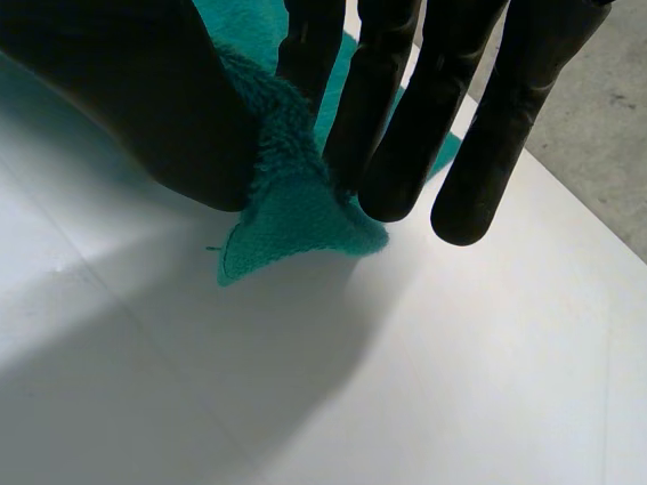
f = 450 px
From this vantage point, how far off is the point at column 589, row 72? 50.3 centimeters
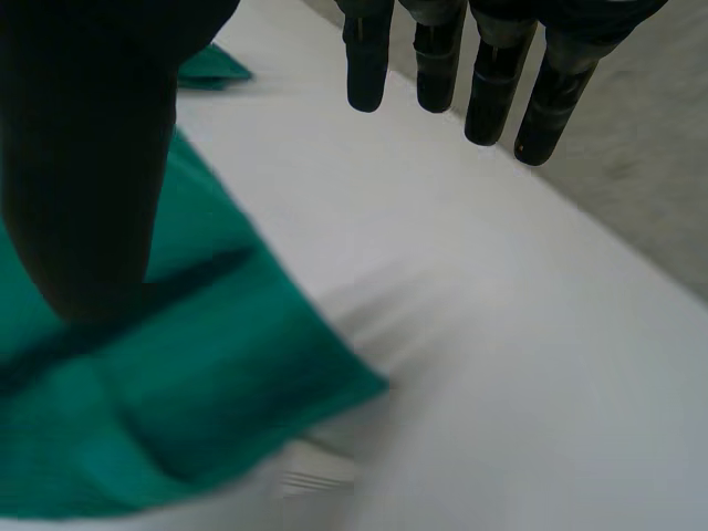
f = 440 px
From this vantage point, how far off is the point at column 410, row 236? 40.1 centimeters
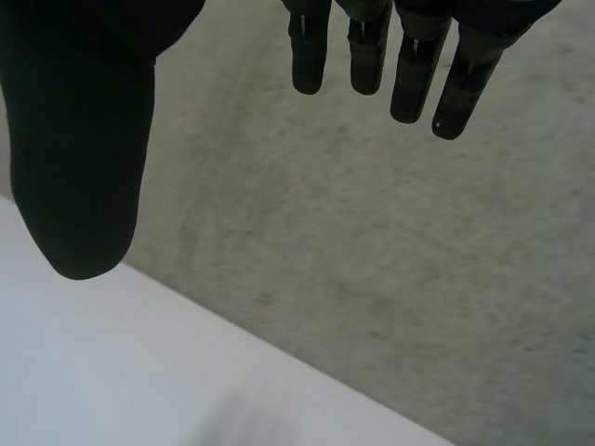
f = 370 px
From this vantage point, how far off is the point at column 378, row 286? 63.1 centimeters
